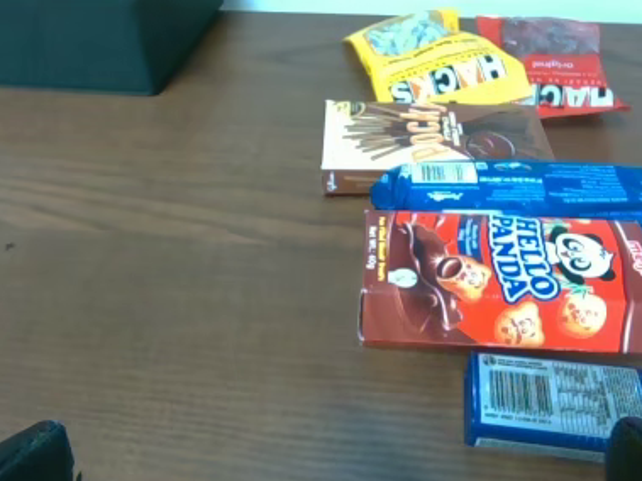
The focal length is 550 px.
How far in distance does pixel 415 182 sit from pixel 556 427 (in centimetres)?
14.3

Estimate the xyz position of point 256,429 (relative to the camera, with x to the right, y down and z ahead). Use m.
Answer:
(-0.029, 0.085, 0.244)

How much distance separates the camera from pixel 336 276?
1.017 ft

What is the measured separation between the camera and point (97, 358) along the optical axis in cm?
27.4

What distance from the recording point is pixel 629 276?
0.24 metres

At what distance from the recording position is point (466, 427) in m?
0.23

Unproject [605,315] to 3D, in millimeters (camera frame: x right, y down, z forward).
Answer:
(124, 33, 235)

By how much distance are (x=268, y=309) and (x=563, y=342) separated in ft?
0.48

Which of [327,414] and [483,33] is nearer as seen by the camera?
[327,414]

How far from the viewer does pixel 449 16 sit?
0.49 m

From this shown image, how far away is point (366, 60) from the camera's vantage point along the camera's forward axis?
458 mm

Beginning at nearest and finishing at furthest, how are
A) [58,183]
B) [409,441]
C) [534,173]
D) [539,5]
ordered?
[409,441] → [534,173] → [58,183] → [539,5]

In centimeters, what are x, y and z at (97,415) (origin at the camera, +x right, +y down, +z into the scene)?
(-10.3, 8.1, 25.1)

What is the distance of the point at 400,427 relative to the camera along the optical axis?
242 mm

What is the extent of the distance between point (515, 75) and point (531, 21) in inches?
4.47

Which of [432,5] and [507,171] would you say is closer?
[507,171]

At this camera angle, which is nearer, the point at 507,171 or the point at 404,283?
the point at 404,283

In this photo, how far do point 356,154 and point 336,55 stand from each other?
8.08 inches

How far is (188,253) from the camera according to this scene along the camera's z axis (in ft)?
1.07

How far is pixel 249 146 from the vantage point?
40.7cm

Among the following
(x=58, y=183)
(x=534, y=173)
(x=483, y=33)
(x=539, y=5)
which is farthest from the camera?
(x=539, y=5)

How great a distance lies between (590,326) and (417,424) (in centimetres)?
8.7

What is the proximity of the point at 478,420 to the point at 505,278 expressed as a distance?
64 mm
